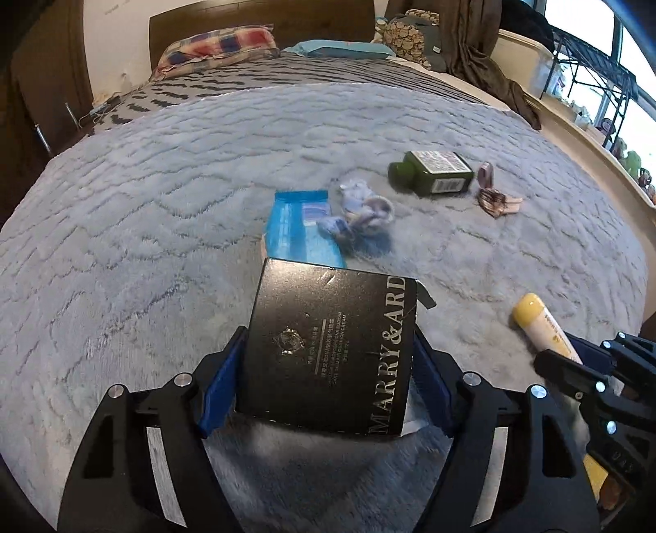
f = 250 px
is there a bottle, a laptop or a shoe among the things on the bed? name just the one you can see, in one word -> bottle
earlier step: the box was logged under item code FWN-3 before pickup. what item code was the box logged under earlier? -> it was logged under FWN-3.
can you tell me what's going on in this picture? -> a gripper is holding a dark box over a bed with a fuzzy grey-blue cover, with a few small items scattered around and pillows at the far end.
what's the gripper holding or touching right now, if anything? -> it's holding a black box with marry&ard printed on it.
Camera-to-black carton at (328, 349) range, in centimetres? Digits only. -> 9.5
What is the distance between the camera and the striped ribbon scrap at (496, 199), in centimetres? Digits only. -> 19.2
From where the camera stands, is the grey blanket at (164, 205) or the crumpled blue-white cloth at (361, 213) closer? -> crumpled blue-white cloth
